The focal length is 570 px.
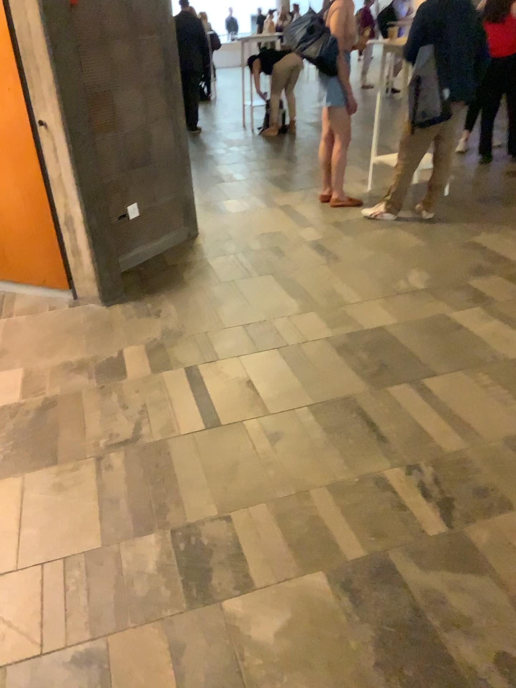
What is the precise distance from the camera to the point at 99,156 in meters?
3.48

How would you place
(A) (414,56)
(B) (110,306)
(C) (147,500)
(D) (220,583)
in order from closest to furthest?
(D) (220,583) < (C) (147,500) < (B) (110,306) < (A) (414,56)

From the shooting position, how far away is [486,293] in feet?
10.5

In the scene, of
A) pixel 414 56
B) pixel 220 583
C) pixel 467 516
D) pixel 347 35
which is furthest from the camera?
pixel 347 35

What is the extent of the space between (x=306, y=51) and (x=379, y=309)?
2.33m

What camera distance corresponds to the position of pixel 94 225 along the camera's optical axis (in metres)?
3.19

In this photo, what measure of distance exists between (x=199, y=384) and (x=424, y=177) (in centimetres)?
266

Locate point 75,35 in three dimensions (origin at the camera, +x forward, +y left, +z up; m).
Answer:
(3.16, 1.00, 1.67)

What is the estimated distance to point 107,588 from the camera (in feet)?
5.35

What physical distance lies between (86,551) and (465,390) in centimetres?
159

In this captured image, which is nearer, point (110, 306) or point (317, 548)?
point (317, 548)

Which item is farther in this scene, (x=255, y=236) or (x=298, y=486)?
(x=255, y=236)

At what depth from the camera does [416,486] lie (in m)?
1.91

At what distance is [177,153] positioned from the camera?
13.2 feet

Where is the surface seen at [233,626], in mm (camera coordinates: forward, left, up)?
(1505, 61, -762)

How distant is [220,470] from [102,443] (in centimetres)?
50

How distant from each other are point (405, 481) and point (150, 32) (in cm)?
317

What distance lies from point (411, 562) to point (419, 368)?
3.55 ft

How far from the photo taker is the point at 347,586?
1598 millimetres

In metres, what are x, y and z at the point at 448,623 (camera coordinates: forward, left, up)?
(1.48, -0.50, -0.74)

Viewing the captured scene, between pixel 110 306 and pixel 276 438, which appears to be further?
pixel 110 306

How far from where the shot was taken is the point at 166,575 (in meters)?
1.66

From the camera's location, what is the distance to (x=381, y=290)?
332cm
